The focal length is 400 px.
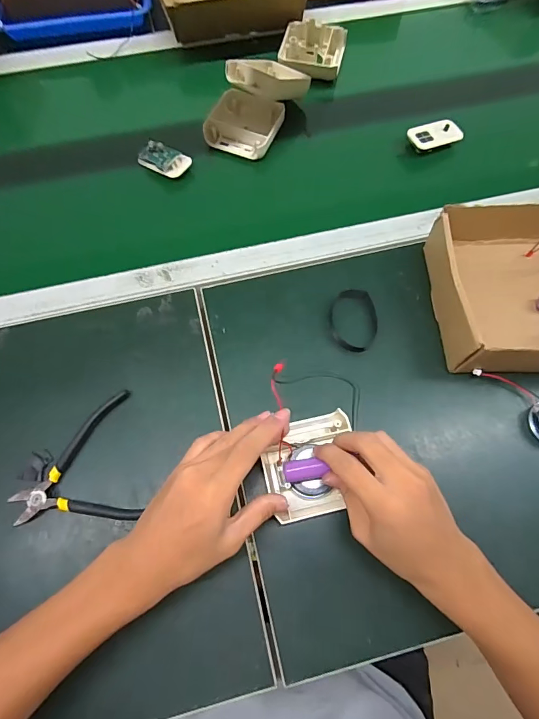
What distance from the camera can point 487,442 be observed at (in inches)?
16.09

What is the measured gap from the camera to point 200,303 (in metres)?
0.466

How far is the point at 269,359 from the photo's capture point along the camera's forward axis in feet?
1.451

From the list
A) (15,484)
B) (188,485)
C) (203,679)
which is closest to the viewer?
(188,485)

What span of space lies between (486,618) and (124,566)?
0.932 ft

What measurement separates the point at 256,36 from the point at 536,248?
21.92 inches

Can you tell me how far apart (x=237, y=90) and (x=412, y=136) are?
0.819ft

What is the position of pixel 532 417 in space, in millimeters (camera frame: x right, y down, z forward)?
(274, 61, 416)

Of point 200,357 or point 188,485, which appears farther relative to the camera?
point 200,357

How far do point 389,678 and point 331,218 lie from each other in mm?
629

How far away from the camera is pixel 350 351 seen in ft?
1.451

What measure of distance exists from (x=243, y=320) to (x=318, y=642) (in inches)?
12.67

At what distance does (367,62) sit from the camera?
75.3 centimetres

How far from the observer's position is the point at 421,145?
532mm

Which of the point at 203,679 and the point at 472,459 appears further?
the point at 472,459

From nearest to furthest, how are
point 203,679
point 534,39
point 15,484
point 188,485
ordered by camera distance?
point 188,485 → point 203,679 → point 15,484 → point 534,39

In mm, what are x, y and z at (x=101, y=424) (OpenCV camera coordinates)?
(-174, 67, 412)

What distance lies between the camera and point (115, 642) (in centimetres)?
33.1

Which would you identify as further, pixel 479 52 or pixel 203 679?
pixel 479 52

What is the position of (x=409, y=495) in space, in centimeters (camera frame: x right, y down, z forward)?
(10.3, 10.0, 29.3)

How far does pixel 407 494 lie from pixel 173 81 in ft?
2.487

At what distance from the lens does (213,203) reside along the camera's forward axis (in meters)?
0.614

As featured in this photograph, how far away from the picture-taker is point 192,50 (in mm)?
653
